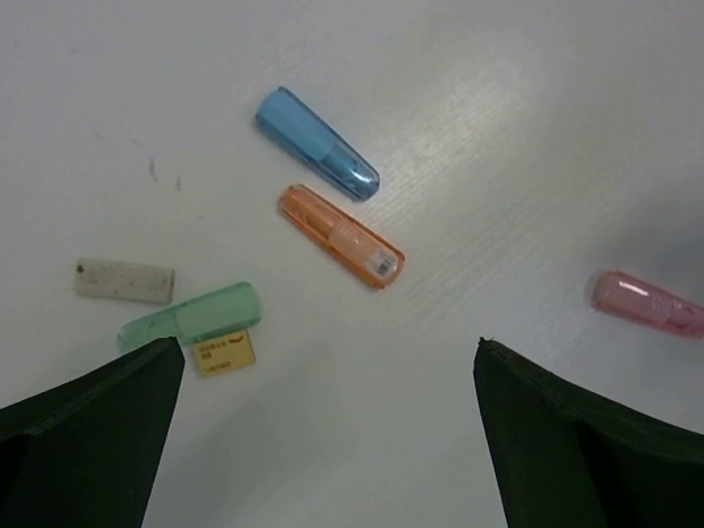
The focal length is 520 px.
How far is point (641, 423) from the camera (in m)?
0.084
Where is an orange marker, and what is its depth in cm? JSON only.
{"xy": [351, 243], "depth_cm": 31.2}
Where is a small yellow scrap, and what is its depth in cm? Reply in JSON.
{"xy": [226, 353], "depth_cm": 30.7}
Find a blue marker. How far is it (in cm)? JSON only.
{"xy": [286, 120], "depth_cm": 30.3}
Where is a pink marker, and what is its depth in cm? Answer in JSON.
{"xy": [624, 296], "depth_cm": 33.8}
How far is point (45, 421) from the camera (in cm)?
8.7
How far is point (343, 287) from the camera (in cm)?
32.5
